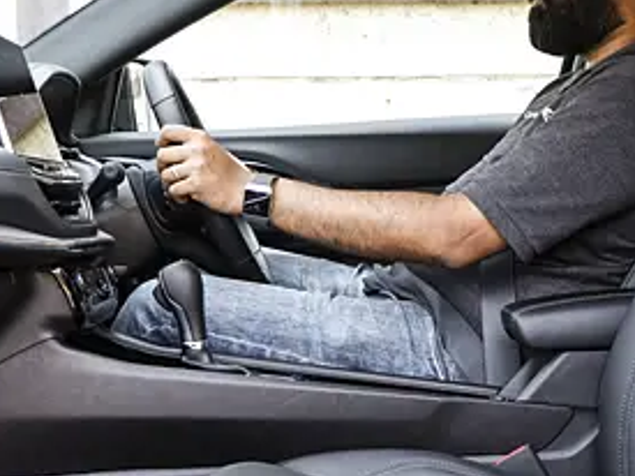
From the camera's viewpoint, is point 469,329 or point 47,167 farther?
point 469,329

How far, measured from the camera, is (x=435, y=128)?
3310 mm

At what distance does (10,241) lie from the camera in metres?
1.60

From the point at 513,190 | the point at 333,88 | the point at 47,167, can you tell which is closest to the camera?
the point at 47,167

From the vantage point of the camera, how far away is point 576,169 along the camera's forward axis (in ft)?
7.30

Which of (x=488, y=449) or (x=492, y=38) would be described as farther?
(x=492, y=38)

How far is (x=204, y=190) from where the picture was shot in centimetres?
226

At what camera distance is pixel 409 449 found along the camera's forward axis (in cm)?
206

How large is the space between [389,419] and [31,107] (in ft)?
2.16

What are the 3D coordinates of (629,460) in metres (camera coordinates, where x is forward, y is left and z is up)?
(1.84, -0.40, -0.28)

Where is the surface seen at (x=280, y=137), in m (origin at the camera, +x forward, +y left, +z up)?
(3.30, 0.08, 0.23)

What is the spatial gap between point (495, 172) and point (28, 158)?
0.78 metres

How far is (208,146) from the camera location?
228 centimetres

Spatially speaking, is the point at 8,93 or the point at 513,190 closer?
the point at 8,93

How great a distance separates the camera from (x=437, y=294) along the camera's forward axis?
2.47 m

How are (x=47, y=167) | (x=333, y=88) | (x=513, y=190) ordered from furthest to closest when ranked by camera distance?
1. (x=333, y=88)
2. (x=513, y=190)
3. (x=47, y=167)

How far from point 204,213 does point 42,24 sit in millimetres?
663

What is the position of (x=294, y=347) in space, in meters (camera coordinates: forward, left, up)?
(2.26, 0.04, -0.17)

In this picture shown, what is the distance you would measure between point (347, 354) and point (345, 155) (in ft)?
3.49

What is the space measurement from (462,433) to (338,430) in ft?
0.61

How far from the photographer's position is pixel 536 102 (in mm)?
2569

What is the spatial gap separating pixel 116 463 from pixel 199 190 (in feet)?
1.64

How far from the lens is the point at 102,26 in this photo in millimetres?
2658
